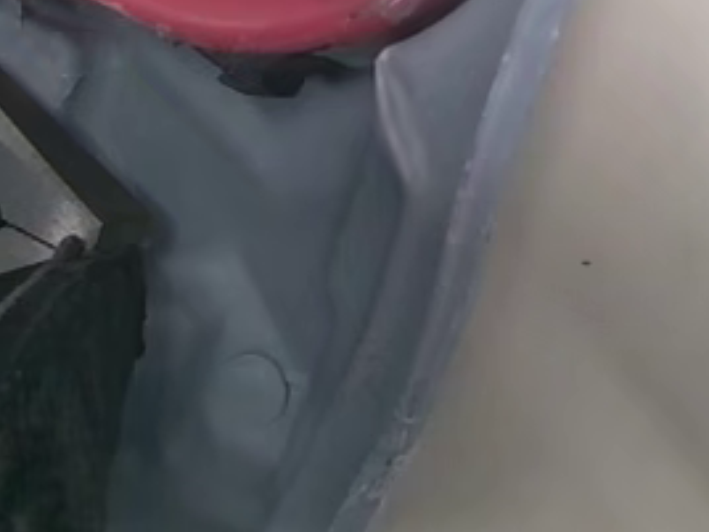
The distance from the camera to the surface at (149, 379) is 11 cm.
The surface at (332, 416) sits 10 cm from the camera.
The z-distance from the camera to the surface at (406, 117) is 9 cm.
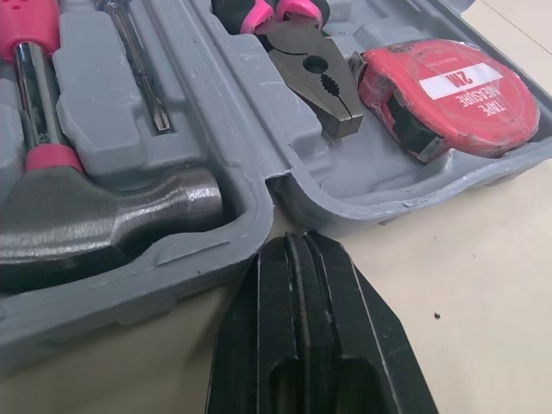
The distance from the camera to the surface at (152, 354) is 8 cm.
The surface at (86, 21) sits 11 cm from the camera.
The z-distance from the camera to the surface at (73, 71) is 10 cm.
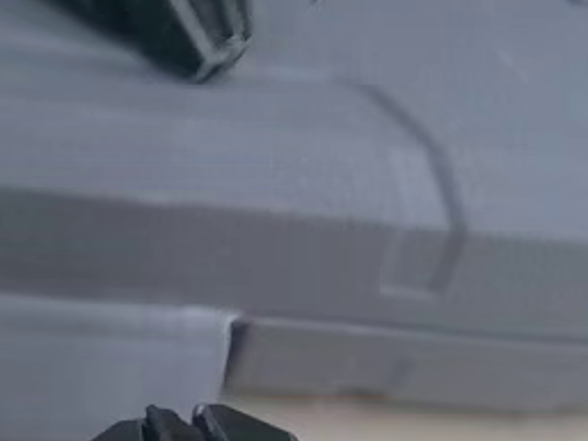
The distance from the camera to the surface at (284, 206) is 10 cm.
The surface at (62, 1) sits 12 cm from the camera.
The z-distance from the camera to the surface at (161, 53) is 12 cm.
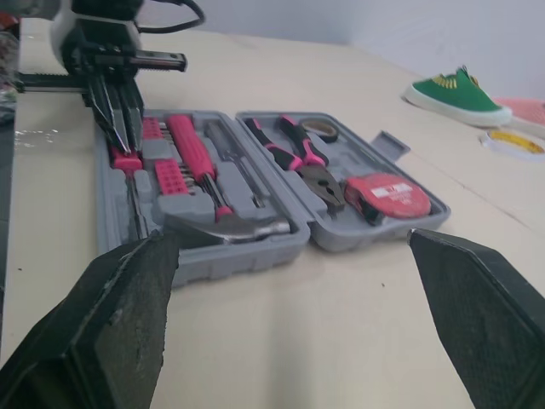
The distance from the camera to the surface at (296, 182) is 26 cm.
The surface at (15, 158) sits 25 cm from the camera.
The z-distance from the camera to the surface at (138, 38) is 26 cm.
